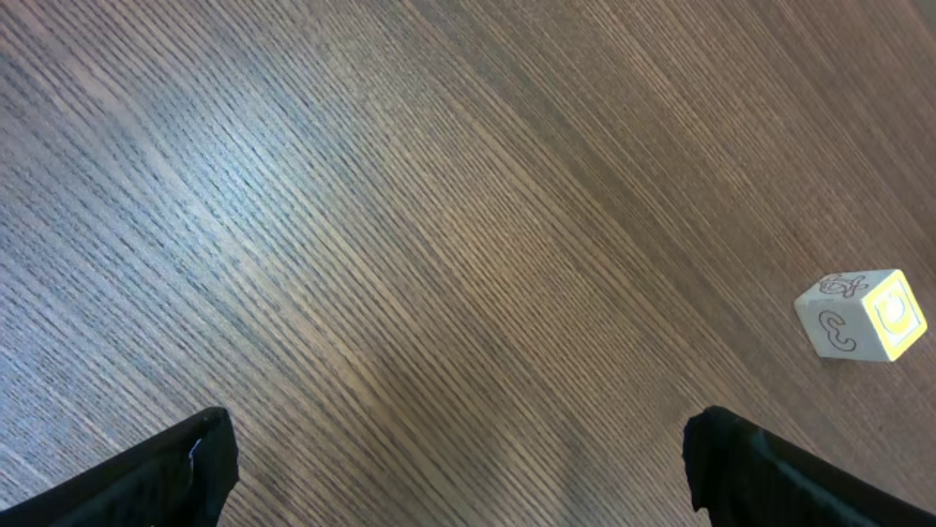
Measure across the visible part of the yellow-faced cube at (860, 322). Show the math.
Actual size ≈ 3.9 cm
Edges: (856, 273), (864, 360)
Size in pixels = √((864 − 856)² + (360 − 273)²) = 87 px
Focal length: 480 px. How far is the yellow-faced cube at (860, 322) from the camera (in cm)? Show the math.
Depth = focal length × actual size / size in pixels = 480 × 3.9 / 87 = 21.5 cm
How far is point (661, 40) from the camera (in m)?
0.230
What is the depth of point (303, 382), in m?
0.158
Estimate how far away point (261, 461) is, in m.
0.153
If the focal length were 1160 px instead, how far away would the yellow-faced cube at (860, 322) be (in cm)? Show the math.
Depth = focal length × actual size / size in pixels = 1160 × 3.9 / 87 = 52.0 cm
